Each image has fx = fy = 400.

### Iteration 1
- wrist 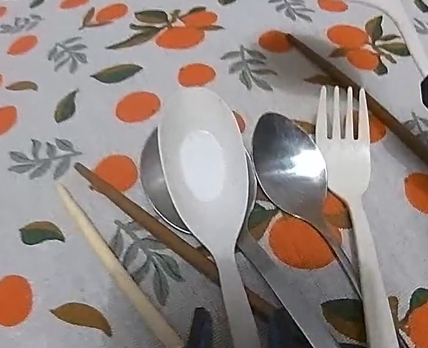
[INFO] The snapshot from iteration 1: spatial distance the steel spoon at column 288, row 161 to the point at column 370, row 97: 7 cm

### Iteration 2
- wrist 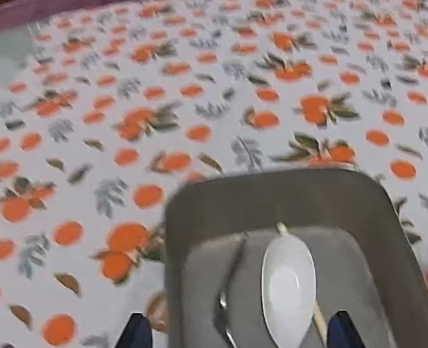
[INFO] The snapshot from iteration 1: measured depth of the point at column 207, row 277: 14 cm

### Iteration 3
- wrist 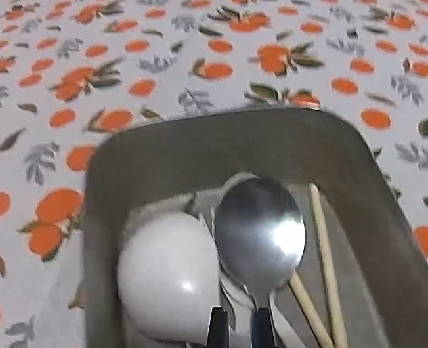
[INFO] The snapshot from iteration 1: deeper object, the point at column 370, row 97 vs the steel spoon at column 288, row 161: the point at column 370, row 97
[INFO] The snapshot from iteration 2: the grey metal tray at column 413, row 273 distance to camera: 18 cm

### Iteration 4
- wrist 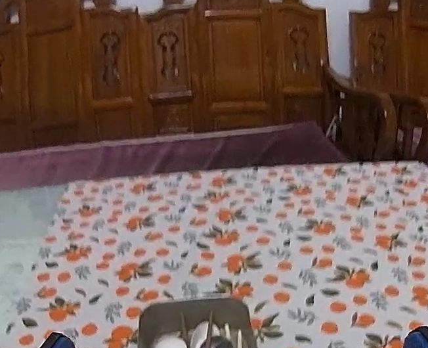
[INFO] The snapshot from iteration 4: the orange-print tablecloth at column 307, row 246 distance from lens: 61 cm

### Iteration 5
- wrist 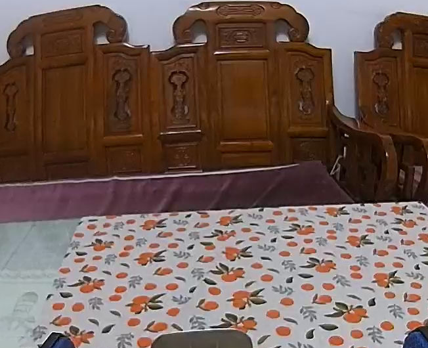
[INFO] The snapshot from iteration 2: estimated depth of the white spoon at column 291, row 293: 21 cm
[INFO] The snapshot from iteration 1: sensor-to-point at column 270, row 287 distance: 14 cm
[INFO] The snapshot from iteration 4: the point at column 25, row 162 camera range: 134 cm
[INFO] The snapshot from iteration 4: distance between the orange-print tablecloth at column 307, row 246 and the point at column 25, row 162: 110 cm
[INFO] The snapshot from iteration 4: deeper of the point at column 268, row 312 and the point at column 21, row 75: the point at column 21, row 75
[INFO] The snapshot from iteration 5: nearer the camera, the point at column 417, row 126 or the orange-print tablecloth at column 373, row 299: the orange-print tablecloth at column 373, row 299
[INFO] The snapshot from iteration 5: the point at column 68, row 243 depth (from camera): 80 cm
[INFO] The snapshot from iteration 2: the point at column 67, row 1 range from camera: 99 cm
